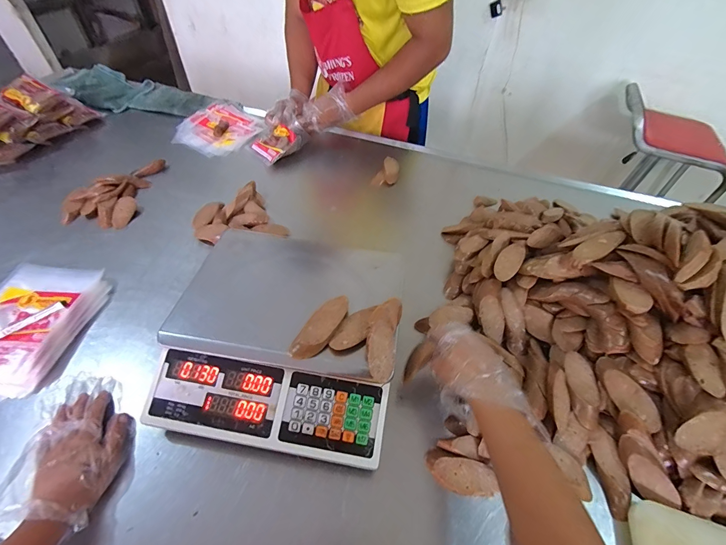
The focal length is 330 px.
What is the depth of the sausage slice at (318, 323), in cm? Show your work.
Opposite edges: (343, 295), (298, 359)
Real size ≈ 11.0 cm
Size in pixels = √((343 − 298)² + (359 − 295)²) = 78 px
Depth = focal length × real size / size in pixels = 330 × 11.0 / 78 = 46.5 cm
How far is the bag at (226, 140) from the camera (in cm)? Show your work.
Opposite edges: (176, 128), (263, 128)
Real size ≈ 26.6 cm
Size in pixels = 263 − 176 = 87 px
Depth = focal length × real size / size in pixels = 330 × 26.6 / 87 = 100.9 cm
